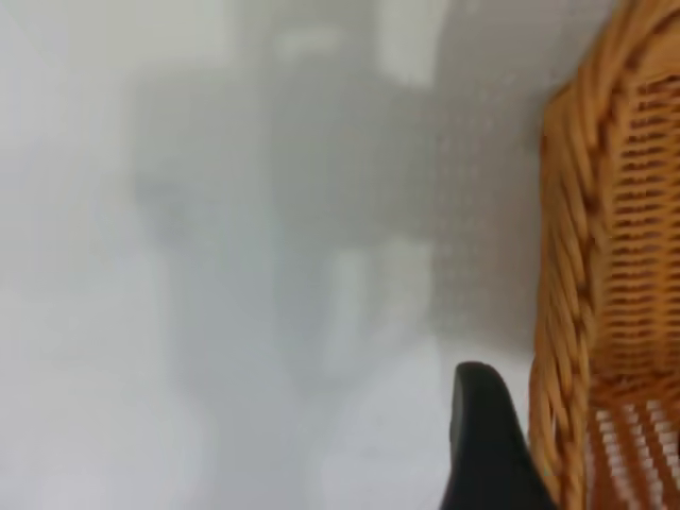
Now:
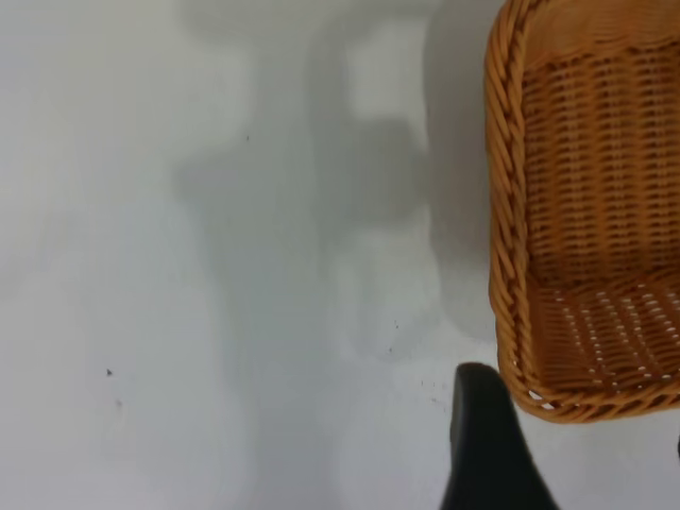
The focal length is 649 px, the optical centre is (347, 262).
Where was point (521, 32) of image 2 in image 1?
[629, 73]
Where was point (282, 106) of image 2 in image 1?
[231, 123]
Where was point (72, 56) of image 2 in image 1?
out of view
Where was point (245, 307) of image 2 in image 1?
[172, 391]
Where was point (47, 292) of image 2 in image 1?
out of view
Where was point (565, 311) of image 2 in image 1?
[604, 422]
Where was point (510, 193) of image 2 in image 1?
[576, 315]
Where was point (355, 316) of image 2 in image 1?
[322, 404]
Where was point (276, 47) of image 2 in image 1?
[225, 36]
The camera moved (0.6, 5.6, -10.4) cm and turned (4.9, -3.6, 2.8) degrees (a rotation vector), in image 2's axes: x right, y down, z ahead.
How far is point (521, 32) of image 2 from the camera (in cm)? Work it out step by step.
Match in image 1: (629, 73)
Lens distortion: small
Corrected for the turn = (629, 73) rotated by (-4.9, 3.6, -2.8) degrees = (664, 113)
Shift in x = 664 - 521 = 143 px
Pixels from centre = 664 - 347 = 317 px
Depth = (focal length * move right - pixels from centre * move ahead) / shift = (649 * 0.6 - 317 * (-10.4)) / 143 = (389.4 - (-3296.8)) / 143 = 3686.2 / 143 = 25.8 cm
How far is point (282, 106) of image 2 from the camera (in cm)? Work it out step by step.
Match in image 1: (231, 123)
Lens distortion: small
Corrected for the turn = (231, 123) rotated by (-4.9, 3.6, -2.8) degrees = (269, 186)
Shift in y = 186 - 106 = 80 px
Pixels from centre = 186 - 262 = -76 px
Depth = (focal length * move down - pixels from centre * move ahead) / shift = (649 * 5.6 - (-76) * (-10.4)) / 80 = (3634.4 - 790.4) / 80 = 2844 / 80 = 35.5 cm
